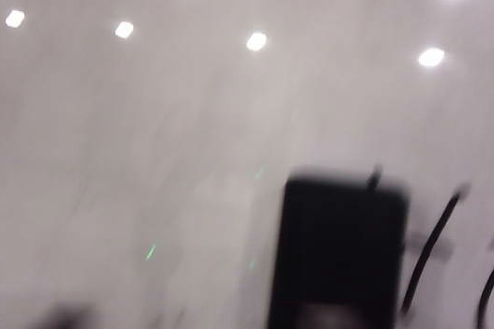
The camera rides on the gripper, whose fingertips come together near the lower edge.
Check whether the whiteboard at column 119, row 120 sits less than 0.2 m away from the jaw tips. Yes
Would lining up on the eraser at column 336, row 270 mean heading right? Yes
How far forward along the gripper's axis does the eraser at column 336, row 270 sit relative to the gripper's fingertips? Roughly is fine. 0.05 m
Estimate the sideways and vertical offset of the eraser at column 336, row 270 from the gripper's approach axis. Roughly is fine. 0.05 m to the right, 0.03 m down
